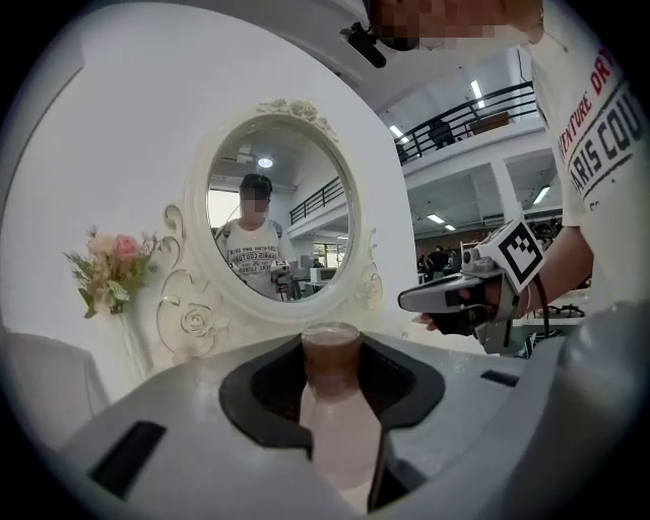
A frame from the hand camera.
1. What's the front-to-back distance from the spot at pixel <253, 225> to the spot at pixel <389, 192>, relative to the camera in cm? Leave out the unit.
39.2
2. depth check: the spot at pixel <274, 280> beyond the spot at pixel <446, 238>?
no
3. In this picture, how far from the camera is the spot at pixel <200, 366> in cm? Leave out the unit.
21.4
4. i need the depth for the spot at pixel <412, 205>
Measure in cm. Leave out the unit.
405.5
